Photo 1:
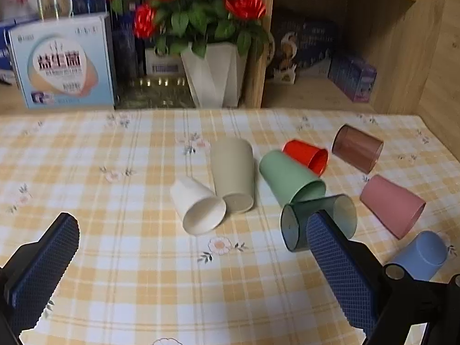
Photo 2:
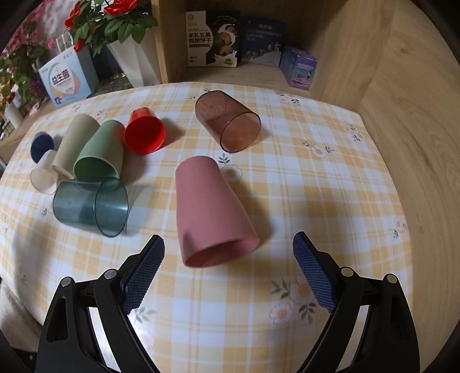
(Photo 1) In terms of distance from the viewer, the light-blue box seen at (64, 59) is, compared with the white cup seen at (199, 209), farther.
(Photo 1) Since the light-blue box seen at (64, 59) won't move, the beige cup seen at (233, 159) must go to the left in the image to meet it.
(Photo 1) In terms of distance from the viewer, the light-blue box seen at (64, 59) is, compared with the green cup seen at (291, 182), farther.
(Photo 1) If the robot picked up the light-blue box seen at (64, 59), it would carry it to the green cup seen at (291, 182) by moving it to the right in the frame.
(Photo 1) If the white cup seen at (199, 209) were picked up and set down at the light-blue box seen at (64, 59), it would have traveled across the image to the left.
